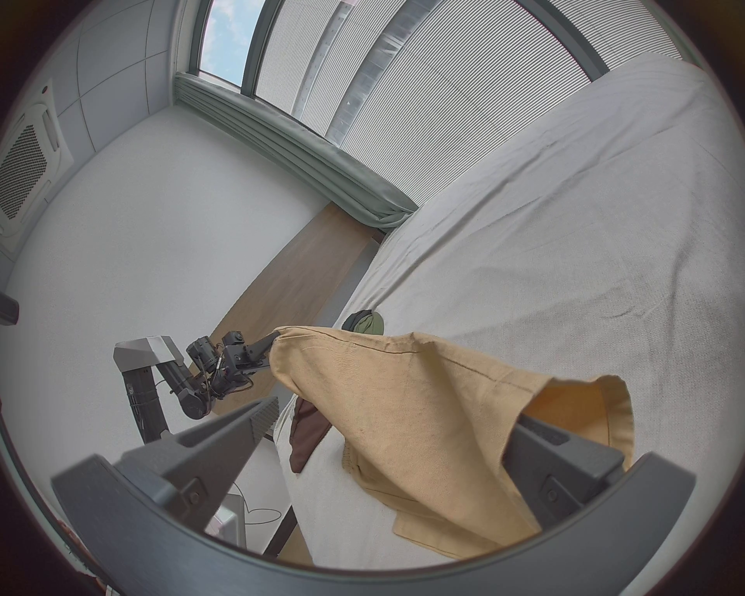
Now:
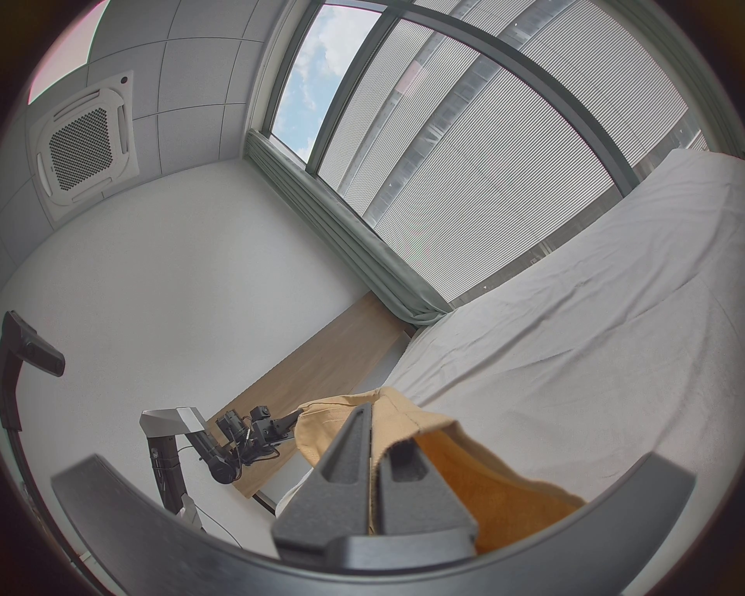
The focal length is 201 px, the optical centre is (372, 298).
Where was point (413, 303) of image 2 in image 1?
[377, 206]
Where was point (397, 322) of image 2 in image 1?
[363, 229]
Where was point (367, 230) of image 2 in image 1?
[315, 137]
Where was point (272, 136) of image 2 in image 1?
[202, 72]
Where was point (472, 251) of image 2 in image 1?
[432, 141]
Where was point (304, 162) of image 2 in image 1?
[238, 86]
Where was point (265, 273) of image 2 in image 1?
[216, 206]
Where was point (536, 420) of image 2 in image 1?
[507, 269]
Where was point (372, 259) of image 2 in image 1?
[326, 166]
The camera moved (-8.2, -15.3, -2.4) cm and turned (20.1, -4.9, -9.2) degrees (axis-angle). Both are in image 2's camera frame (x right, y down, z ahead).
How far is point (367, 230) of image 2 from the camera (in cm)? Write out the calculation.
Same point in image 1: (315, 137)
Lens distortion: too large to triangulate
Estimated depth ~ 138.4 cm
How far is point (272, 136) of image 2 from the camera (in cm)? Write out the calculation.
Same point in image 1: (202, 72)
Lens distortion: too large to triangulate
Estimated depth ~ 164.9 cm
